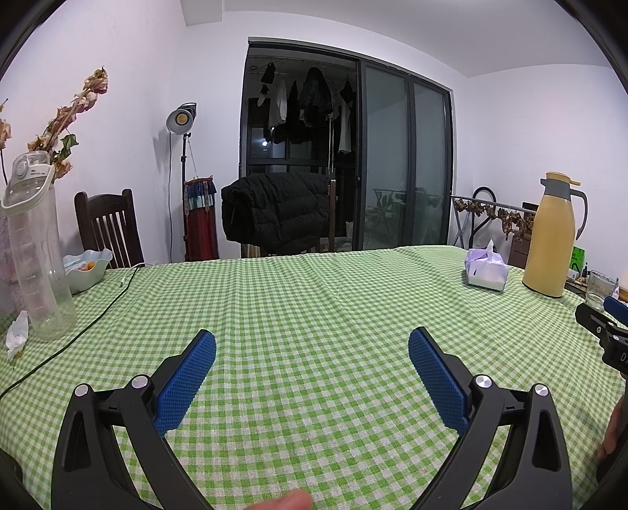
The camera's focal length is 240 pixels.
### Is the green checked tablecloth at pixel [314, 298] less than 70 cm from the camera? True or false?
true

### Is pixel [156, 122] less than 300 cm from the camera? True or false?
true

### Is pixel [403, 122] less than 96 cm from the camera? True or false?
false

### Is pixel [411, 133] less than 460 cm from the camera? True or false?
true

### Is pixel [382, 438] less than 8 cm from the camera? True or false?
false

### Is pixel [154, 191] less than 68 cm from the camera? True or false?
false

